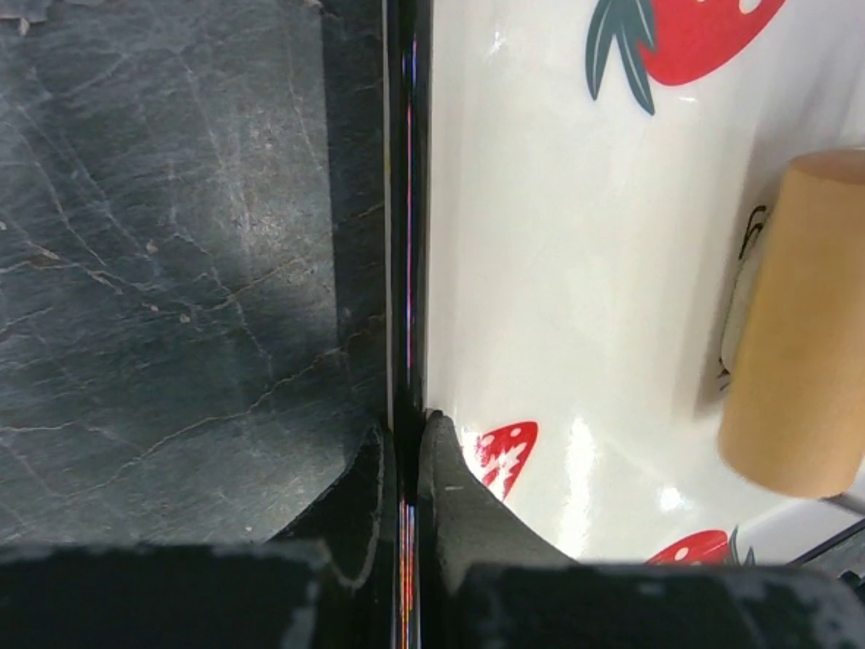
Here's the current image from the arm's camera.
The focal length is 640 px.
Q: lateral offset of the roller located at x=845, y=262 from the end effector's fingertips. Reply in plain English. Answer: Measured left/right from the fingertips, the roller sits 0.110 m to the right.
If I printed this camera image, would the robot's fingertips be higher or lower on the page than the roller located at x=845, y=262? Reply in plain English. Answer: In the camera image, the robot's fingertips appear lower than the roller located at x=845, y=262.
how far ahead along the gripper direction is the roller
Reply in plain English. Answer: Counting only the direction the gripper points, the roller is ahead of the jaw tips by 0.038 m.
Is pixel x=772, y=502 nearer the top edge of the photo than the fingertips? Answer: No.
